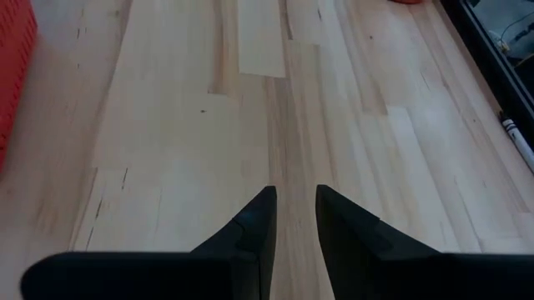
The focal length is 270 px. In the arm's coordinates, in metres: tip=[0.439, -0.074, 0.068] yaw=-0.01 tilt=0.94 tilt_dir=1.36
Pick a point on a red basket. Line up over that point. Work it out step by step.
Red basket: at (17, 17)
Spot straight below the gripper: (258, 239)
Gap right in the picture ≈ -0.162 m
Gap up in the picture ≈ 0.115 m
Picture right, in the arm's axes = (cos(yaw), sin(yaw)) = (cos(-0.01), sin(-0.01)) = (1.000, -0.010)
Picture up, in the arm's axes = (-sin(yaw), cos(yaw)) = (0.010, 1.000)
Move = gap right · picture right + gap up · picture up = -0.162 · (1.000, -0.010) + 0.115 · (0.010, 1.000) = (-0.161, 0.117) m
New position = tip + move = (0.439, -0.074) + (-0.161, 0.117) = (0.278, 0.043) m
Distance to move = √((-0.161)² + 0.117²) = 0.199 m
Lined up already (within 0.02 m)? 0.199 ≥ 0.02, so no
